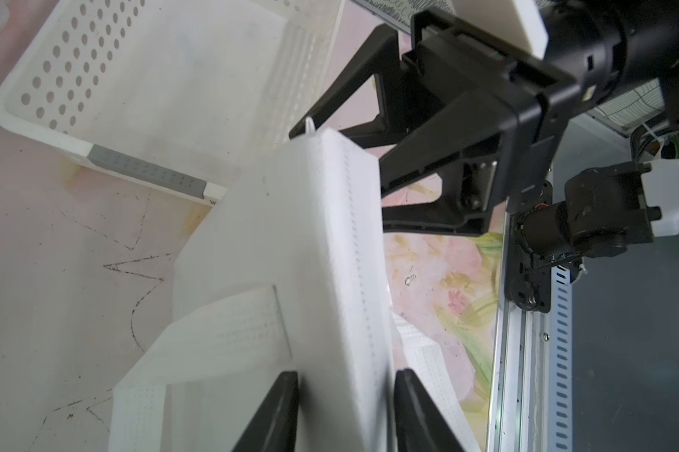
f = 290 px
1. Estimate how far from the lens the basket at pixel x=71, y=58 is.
24.7 centimeters
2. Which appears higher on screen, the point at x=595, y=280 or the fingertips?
The point at x=595, y=280
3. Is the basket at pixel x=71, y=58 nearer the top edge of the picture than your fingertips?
Yes
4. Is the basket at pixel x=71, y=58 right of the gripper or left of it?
Left
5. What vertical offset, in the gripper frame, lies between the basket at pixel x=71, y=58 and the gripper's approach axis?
9.3 centimeters up
